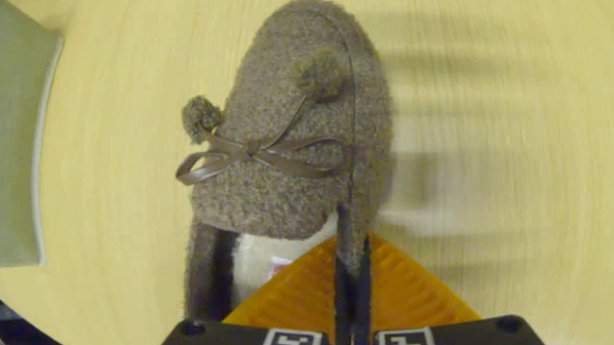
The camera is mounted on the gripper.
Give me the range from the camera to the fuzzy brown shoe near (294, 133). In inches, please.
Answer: roughly 5.3 inches
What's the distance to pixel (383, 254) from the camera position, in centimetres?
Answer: roughly 13.8 centimetres
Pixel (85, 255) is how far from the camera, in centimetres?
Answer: roughly 23.8 centimetres
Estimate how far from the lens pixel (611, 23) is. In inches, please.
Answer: roughly 6.9 inches
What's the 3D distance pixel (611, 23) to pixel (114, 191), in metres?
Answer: roughly 0.454 metres
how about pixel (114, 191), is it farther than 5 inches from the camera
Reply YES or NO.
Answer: YES
